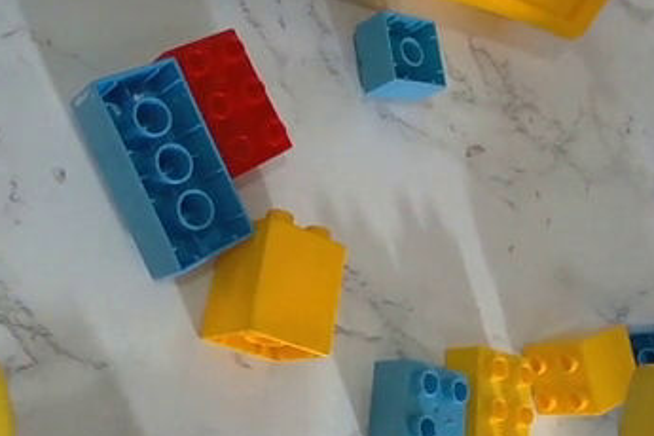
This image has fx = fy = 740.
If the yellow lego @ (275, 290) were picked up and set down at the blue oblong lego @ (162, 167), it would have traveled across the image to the left.
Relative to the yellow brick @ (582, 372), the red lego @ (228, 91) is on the left in the image.
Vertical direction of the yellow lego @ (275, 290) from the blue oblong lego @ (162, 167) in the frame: down
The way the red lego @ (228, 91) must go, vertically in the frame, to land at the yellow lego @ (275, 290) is down.
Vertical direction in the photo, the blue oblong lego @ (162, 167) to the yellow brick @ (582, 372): down.
